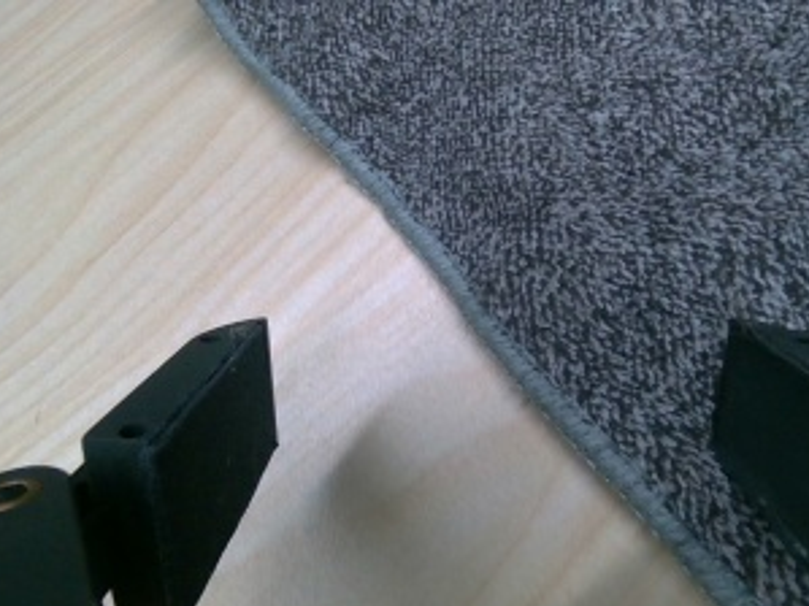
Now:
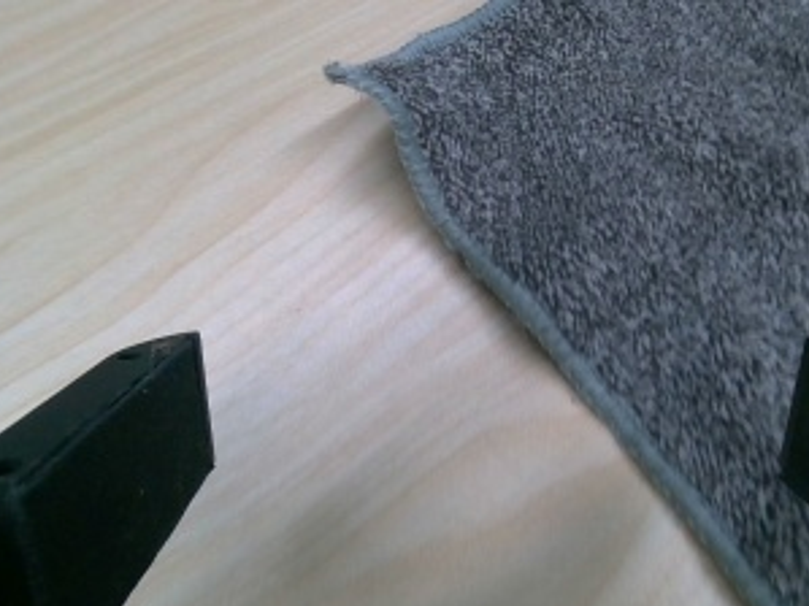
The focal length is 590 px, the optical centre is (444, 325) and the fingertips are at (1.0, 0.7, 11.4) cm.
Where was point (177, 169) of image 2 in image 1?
[93, 165]
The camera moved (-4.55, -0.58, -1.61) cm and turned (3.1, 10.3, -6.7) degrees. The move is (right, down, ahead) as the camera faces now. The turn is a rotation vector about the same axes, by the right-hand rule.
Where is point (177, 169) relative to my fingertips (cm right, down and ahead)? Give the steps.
In image 1: (93, 165)
Lens distortion: small
Without the rotation = (93, 165) rotated by (-3.1, -10.3, 6.7) degrees = (-39, 129)
Disparity in x = -39 - 177 = -216 px
Pixels from centre = -39 - 444 = -483 px
Depth = (focal length * move right - pixels from centre * move ahead) / disparity = (590 * (-4.55) - (-483) * (-1.61)) / (-216) = (-2684.5 - 777.63) / (-216) = -3462.13 / (-216) = 16.0 cm
Right of the camera = (x - centre x) * depth / focal length = (177 - 444) * 16.0 / 590 = -7.2 cm
Down from the camera = (y - centre y) * depth / focal length = (169 - 325) * 16.0 / 590 = -4.2 cm
From the fingertips = (right, down, depth) - fingertips = (-7.2, -4.2, 16.0) - (1.0, 0.7, 11.4) = (-8.2, -4.9, 4.6) cm
Would the fingertips close on that exact spot? no
